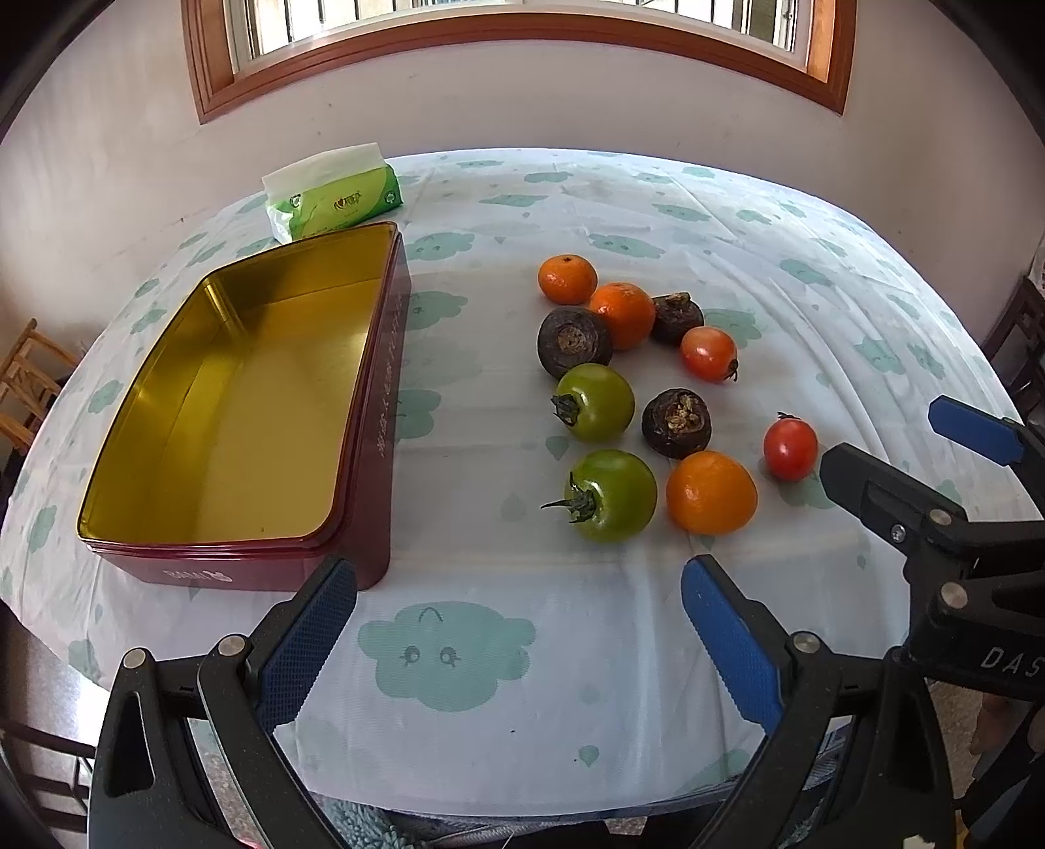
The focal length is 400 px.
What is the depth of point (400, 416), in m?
0.20
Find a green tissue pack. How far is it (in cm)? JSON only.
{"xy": [332, 190], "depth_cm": 31.3}
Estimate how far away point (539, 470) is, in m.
0.18
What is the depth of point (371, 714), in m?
0.12
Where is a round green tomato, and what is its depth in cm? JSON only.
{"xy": [593, 399], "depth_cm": 17.0}
